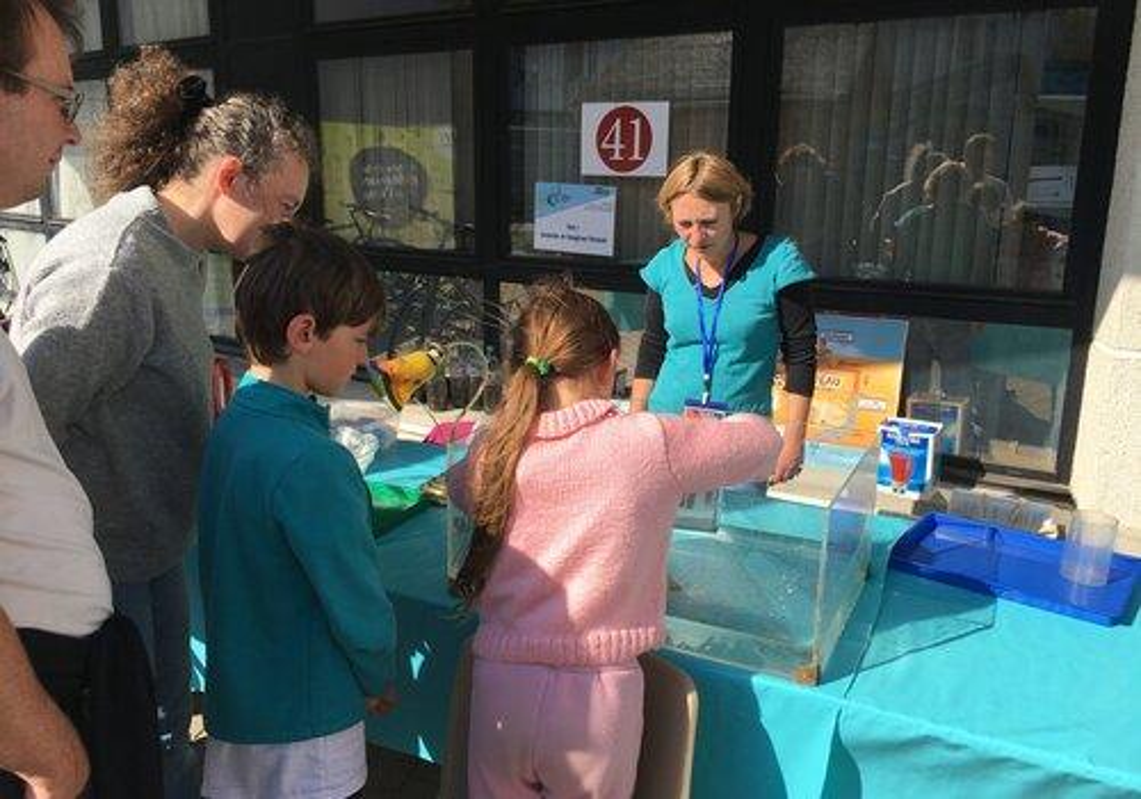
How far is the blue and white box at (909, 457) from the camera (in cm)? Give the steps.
Edges: (909, 418), (909, 496)
Actual span ≈ 27.7 cm
Span in pixels = 496 - 418 = 78 px
Focal length ≈ 950 px
Distance from the camera = focal length * actual span / span in pixels = 950 * 27.7 / 78 = 337.4 cm
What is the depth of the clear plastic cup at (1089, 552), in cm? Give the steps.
Edges: (1095, 511), (1083, 586)
Actual span ≈ 14.9 cm
Span in pixels = sqrt((1095 - 1083)^2 + (586 - 511)^2) = 76 px
Distance from the camera = focal length * actual span / span in pixels = 950 * 14.9 / 76 = 186.2 cm
